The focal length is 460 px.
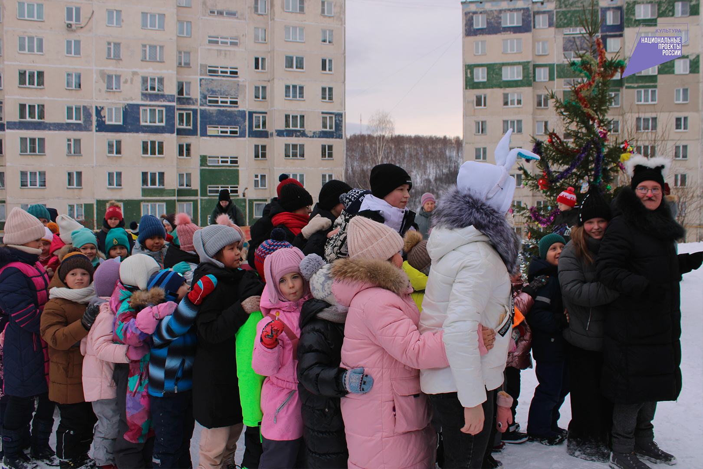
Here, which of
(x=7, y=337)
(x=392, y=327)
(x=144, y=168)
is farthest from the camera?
(x=144, y=168)

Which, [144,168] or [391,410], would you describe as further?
[144,168]

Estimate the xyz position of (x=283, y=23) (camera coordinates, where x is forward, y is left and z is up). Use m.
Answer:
(33.47, 4.99, 15.42)

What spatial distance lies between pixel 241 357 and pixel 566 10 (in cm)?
4188

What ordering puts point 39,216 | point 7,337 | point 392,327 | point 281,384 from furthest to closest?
point 39,216 → point 7,337 → point 281,384 → point 392,327

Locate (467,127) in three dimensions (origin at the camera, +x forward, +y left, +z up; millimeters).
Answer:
(36938, -9358, 8588)

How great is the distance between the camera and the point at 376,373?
2365 millimetres

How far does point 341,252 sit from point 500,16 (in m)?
39.4

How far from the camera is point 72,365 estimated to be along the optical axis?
369 centimetres

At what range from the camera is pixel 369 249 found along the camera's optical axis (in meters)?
2.55

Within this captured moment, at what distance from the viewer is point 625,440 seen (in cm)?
342

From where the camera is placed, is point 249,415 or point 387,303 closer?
point 387,303

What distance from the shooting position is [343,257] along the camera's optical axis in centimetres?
278

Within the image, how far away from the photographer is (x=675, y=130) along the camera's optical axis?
34844mm

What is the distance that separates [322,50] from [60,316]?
34.0 m

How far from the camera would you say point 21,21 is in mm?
30219

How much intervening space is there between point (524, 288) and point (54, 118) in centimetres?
3512

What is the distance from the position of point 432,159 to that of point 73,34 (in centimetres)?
4163

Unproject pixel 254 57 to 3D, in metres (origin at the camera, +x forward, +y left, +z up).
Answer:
(33.97, 7.19, 13.11)

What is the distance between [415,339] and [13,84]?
122ft

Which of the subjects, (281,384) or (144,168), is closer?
(281,384)

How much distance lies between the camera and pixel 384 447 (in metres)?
2.32

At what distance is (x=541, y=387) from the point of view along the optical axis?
3920 mm
